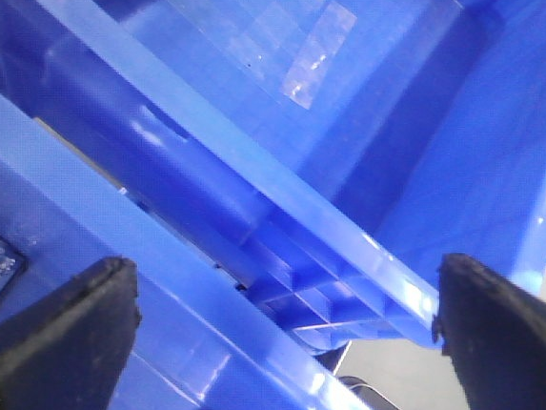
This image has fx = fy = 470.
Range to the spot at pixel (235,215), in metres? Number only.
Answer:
0.181
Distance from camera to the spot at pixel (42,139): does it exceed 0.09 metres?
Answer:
yep
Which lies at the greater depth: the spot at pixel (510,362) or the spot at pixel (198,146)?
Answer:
spot at pixel (198,146)
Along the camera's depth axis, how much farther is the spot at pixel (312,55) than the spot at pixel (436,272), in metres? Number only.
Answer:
0.149
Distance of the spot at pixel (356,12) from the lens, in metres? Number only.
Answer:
0.437
